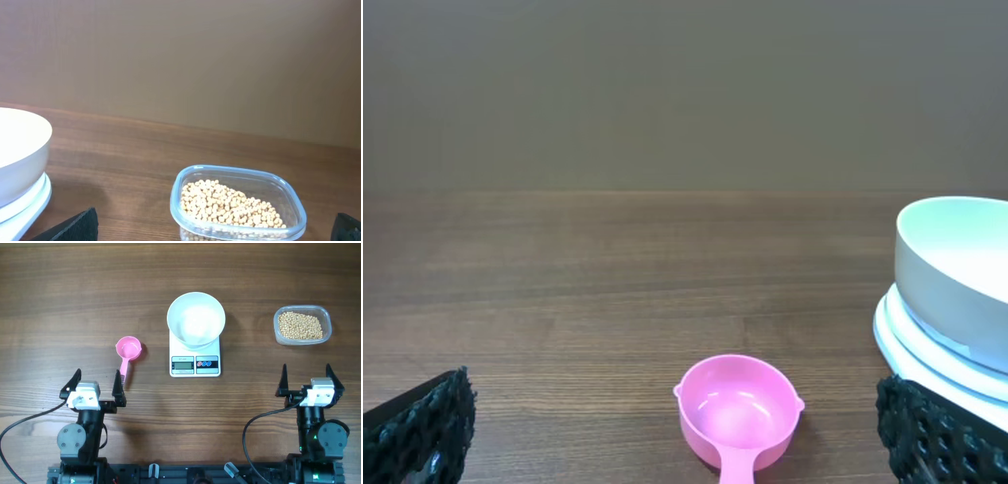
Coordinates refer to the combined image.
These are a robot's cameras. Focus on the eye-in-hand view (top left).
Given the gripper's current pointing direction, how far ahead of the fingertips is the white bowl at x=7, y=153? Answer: Looks like 20.9 cm.
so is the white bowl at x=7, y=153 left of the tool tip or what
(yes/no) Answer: Yes.
